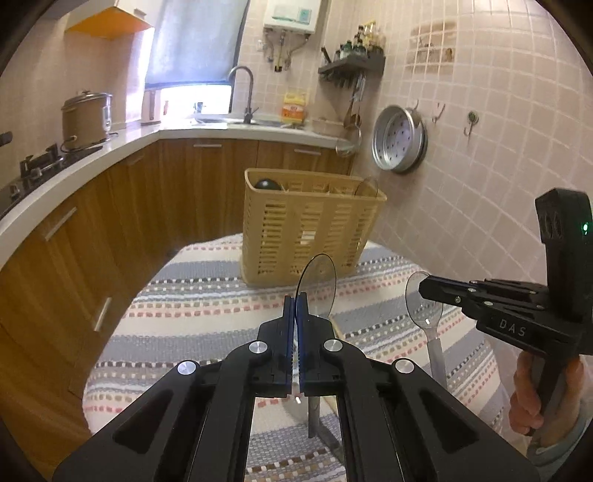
the spot at pixel (x=124, y=237)–the spot at pixel (x=331, y=161) distance (cm) = 104.2
farther target (the spot at pixel (x=124, y=237), the spot at pixel (x=333, y=119)) = spot at pixel (x=333, y=119)
farther from lens, the spot at pixel (x=231, y=210) or the spot at pixel (x=459, y=222) = spot at pixel (x=231, y=210)
3D dist the spot at pixel (x=261, y=262) to the spot at pixel (x=333, y=119) (cm) = 116.3
depth order the spot at pixel (x=217, y=233) vs the spot at pixel (x=261, y=262) - farther = spot at pixel (x=217, y=233)
the spot at pixel (x=331, y=161) depth from viewpoint (cm) = 114.0
distance from the spot at pixel (x=217, y=233) to the spot at pixel (x=231, y=210) (cm) = 18.1
